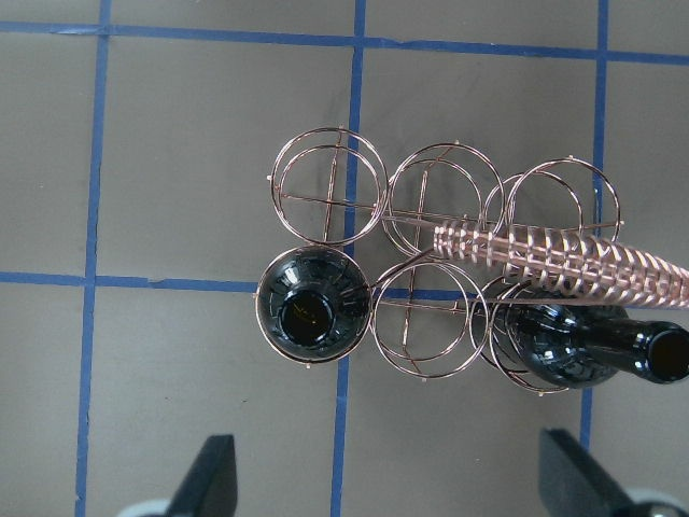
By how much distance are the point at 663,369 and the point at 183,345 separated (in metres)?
0.392

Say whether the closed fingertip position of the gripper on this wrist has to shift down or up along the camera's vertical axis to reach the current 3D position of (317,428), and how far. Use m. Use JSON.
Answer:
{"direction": "down", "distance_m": 0.106}

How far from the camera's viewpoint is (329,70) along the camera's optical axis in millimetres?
474

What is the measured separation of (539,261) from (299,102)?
0.367 metres

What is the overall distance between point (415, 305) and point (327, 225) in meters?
0.113

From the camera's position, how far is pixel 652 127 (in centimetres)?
48.0

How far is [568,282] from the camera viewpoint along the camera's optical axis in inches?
6.30

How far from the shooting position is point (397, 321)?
0.477 metres

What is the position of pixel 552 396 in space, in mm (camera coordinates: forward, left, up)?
(481, -196, -137)

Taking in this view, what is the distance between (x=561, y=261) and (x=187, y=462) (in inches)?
17.16

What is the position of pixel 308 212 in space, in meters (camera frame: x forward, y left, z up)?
(0.476, 0.040, 0.041)

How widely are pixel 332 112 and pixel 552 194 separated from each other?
0.226 m

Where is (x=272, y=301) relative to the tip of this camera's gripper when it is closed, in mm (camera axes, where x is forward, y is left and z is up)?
(151, 59, 32)

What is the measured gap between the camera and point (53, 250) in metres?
0.471

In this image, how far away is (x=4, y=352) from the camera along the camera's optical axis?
1.545 ft

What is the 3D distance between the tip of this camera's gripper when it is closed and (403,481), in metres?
0.359

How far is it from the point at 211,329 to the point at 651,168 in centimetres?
45.2

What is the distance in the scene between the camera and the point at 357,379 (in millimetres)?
477

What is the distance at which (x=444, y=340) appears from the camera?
1.568ft

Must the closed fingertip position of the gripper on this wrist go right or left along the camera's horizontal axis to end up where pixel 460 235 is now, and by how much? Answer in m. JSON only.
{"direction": "right", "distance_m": 0.025}

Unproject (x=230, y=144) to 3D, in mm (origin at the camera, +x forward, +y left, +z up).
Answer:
(473, 114, 105)

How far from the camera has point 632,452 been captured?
483 mm
